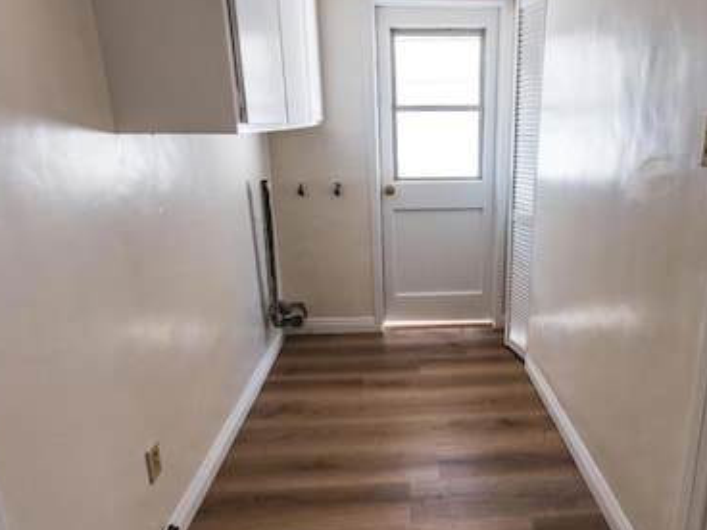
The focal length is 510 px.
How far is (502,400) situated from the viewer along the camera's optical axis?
2465 mm

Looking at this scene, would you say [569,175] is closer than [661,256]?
No

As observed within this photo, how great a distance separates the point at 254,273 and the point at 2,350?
5.69 feet

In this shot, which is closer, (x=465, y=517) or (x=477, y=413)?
(x=465, y=517)

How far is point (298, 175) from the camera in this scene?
3.21 m

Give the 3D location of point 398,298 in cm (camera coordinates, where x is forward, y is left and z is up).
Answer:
(342, -32, -23)

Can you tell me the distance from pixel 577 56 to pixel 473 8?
1.23 m

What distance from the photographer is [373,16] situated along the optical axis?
9.70ft

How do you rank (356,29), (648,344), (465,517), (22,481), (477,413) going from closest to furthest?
(22,481) < (648,344) < (465,517) < (477,413) < (356,29)

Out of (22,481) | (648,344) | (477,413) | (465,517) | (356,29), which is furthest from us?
(356,29)

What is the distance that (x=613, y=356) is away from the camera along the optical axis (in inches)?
63.0

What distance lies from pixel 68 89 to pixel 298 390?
5.96ft

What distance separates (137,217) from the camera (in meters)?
1.58

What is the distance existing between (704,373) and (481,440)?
4.09 ft

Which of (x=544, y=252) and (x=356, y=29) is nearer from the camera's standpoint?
(x=544, y=252)

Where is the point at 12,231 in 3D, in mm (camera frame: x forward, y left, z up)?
(1114, 641, 64)

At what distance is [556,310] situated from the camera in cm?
223

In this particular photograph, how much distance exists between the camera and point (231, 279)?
95.6 inches

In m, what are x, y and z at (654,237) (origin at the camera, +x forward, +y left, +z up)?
(1.32, -0.84, 0.08)

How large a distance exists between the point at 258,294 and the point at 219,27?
1.69 m

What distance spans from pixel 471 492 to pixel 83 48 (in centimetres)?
180

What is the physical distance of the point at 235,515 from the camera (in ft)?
6.15

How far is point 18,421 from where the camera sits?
1108 mm
